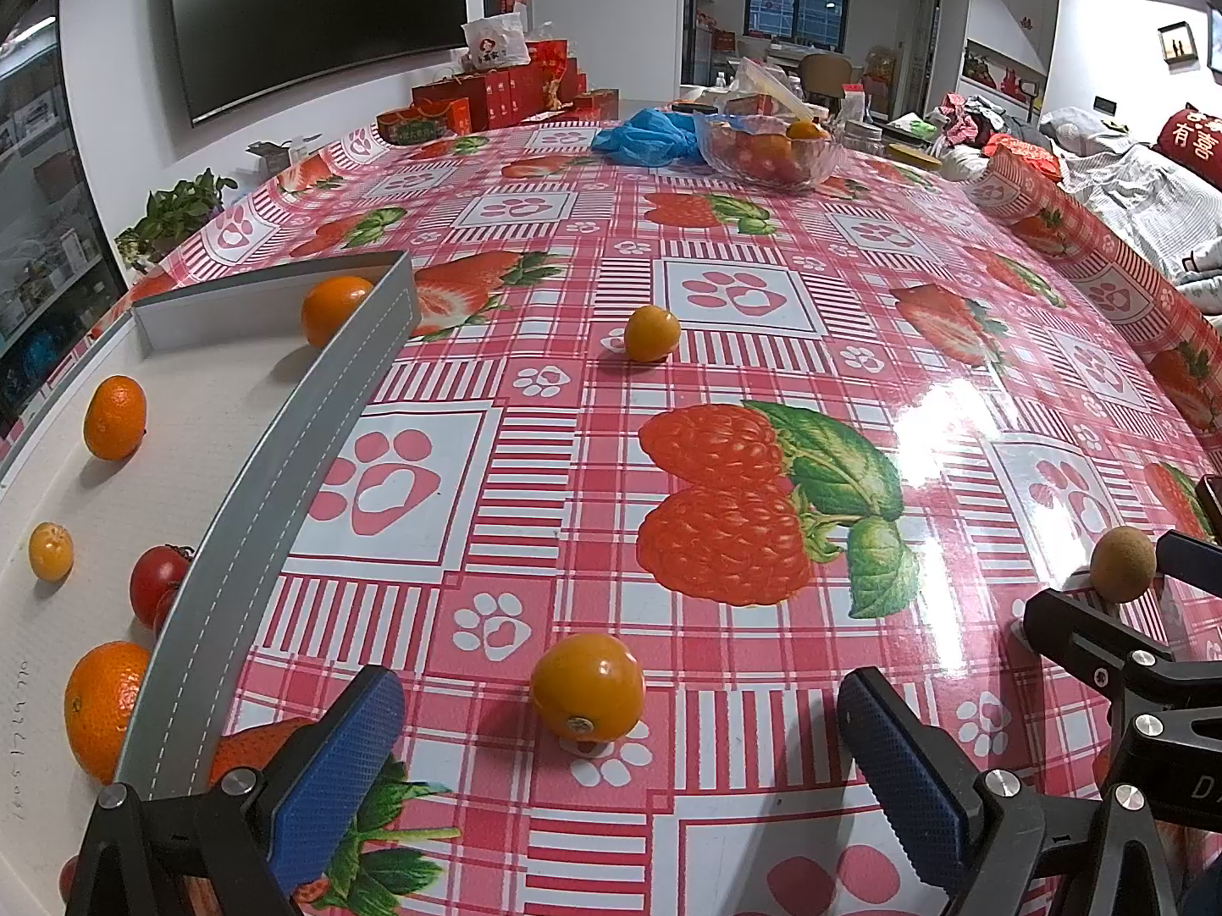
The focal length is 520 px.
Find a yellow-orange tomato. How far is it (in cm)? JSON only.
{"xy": [654, 330], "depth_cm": 17.9}
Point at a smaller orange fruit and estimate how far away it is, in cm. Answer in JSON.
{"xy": [334, 300], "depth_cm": 17.2}
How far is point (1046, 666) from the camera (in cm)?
11.3
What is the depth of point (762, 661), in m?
0.12
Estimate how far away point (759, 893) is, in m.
0.09
